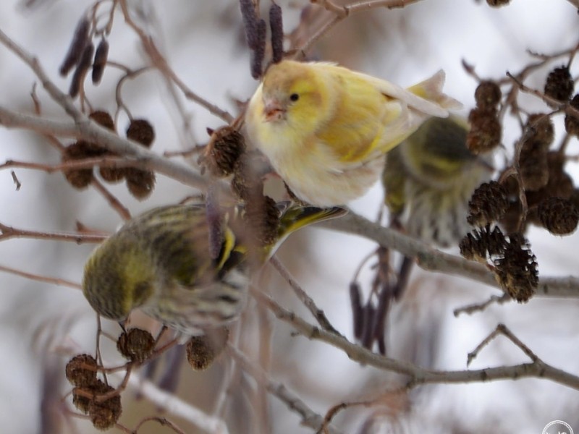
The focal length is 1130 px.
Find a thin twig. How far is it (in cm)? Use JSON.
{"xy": [303, 296], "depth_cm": 38.1}
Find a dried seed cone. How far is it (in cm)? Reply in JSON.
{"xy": [517, 269], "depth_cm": 35.4}
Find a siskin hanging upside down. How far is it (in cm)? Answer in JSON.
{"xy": [184, 265], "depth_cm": 45.6}
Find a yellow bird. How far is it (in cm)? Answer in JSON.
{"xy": [335, 125], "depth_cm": 43.8}
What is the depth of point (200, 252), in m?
0.452
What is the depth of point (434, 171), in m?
0.551
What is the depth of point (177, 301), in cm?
45.3
